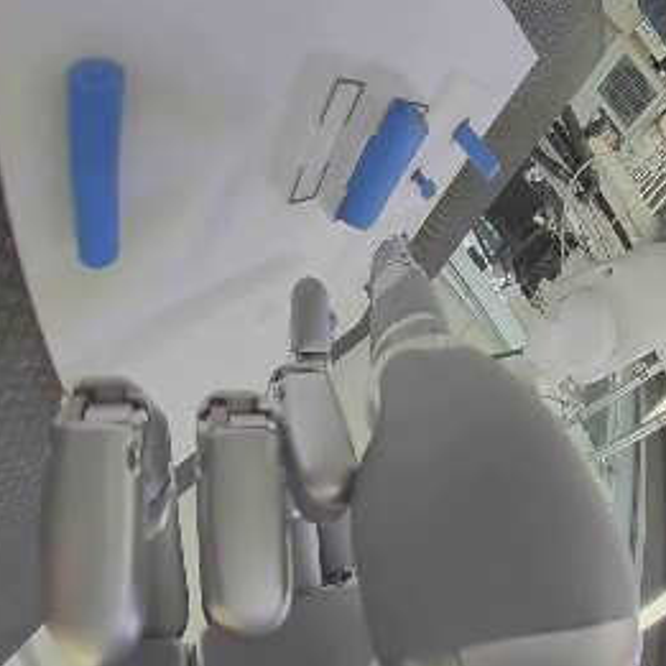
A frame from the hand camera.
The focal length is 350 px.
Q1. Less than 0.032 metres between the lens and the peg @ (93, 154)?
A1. No

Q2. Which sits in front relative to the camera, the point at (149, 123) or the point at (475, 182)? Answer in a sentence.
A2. Of the point at (475, 182) and the point at (149, 123), the one nearer the lens is the point at (149, 123).

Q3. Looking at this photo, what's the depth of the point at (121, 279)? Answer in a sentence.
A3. The camera is separated from the point at (121, 279) by 0.137 metres.

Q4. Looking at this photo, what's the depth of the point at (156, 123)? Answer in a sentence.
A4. The distance between the lens and the point at (156, 123) is 0.104 metres.

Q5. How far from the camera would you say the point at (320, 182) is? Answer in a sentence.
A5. The point at (320, 182) has a depth from the camera of 0.177 metres.

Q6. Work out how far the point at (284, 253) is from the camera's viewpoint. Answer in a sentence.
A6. The z-distance from the camera to the point at (284, 253) is 0.227 metres.

